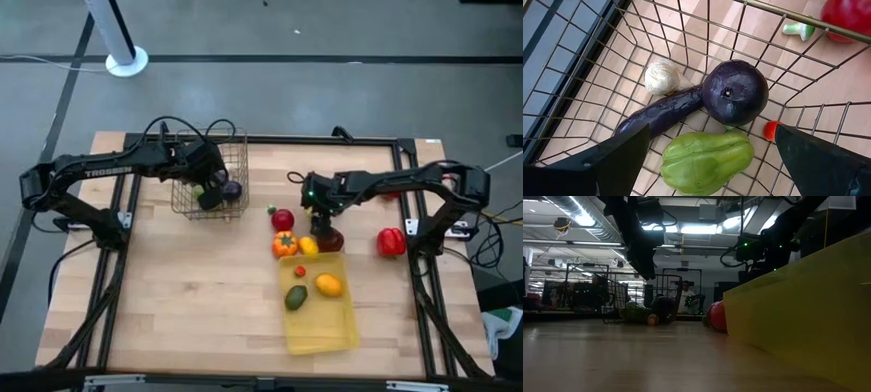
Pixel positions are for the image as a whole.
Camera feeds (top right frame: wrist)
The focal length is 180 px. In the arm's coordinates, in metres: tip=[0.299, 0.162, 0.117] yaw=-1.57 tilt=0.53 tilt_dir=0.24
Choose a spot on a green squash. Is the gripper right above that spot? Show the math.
Green squash: at (705, 160)
Where the gripper would land: (720, 130)
Gap right in the picture ≈ -0.014 m
Gap up in the picture ≈ -0.030 m
Picture right, in the arm's axes = (cos(yaw), sin(yaw)) = (cos(-1.57), sin(-1.57)) = (0.001, -1.000)
Picture up, in the arm's axes = (-sin(yaw), cos(yaw)) = (1.000, 0.001)
Move = gap right × picture right + gap up × picture up = -0.014 × (0.001, -1.000) + (-0.030) × (1.000, 0.001) = (-0.030, 0.014) m
Goal = tip + move = (0.299, 0.162) + (-0.030, 0.014) = (0.269, 0.176) m
Length of the move = √((-0.030)² + 0.014²) = 0.033 m
Lined up (within 0.02 m)? 0.033 ≥ 0.02, so no
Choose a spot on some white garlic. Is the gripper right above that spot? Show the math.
White garlic: at (661, 76)
Where the gripper would land: (720, 130)
Gap right in the picture ≈ -0.067 m
Gap up in the picture ≈ 0.063 m
Picture right, in the arm's axes = (cos(yaw), sin(yaw)) = (cos(-1.57), sin(-1.57)) = (0.001, -1.000)
Picture up, in the arm's axes = (-sin(yaw), cos(yaw)) = (1.000, 0.001)
Move = gap right × picture right + gap up × picture up = -0.067 × (0.001, -1.000) + 0.063 × (1.000, 0.001) = (0.063, 0.067) m
Goal = tip + move = (0.299, 0.162) + (0.063, 0.067) = (0.362, 0.229) m
Length of the move = √(0.063² + 0.067²) = 0.092 m
Lined up (within 0.02 m)? 0.092 ≥ 0.02, so no
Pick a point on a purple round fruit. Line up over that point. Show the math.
Purple round fruit: at (734, 93)
Where the gripper would land: (720, 130)
Gap right in the picture ≈ 0.016 m
Gap up in the picture ≈ 0.034 m
Picture right, in the arm's axes = (cos(yaw), sin(yaw)) = (cos(-1.57), sin(-1.57)) = (0.001, -1.000)
Picture up, in the arm's axes = (-sin(yaw), cos(yaw)) = (1.000, 0.001)
Move = gap right × picture right + gap up × picture up = 0.016 × (0.001, -1.000) + 0.034 × (1.000, 0.001) = (0.034, -0.016) m
Goal = tip + move = (0.299, 0.162) + (0.034, -0.016) = (0.333, 0.146) m
Length of the move = √(0.034² + (-0.016)²) = 0.038 m
Lined up to begin with (within 0.02 m)? 0.038 ≥ 0.02, so no
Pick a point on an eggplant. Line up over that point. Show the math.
Eggplant: at (659, 114)
Where the gripper would land: (720, 130)
Gap right in the picture ≈ -0.070 m
Gap up in the picture ≈ 0.019 m
Picture right, in the arm's axes = (cos(yaw), sin(yaw)) = (cos(-1.57), sin(-1.57)) = (0.001, -1.000)
Picture up, in the arm's axes = (-sin(yaw), cos(yaw)) = (1.000, 0.001)
Move = gap right × picture right + gap up × picture up = -0.070 × (0.001, -1.000) + 0.019 × (1.000, 0.001) = (0.019, 0.070) m
Goal = tip + move = (0.299, 0.162) + (0.019, 0.070) = (0.318, 0.232) m
Length of the move = √(0.019² + 0.070²) = 0.073 m
Lined up to begin with (within 0.02 m)? 0.073 ≥ 0.02, so no
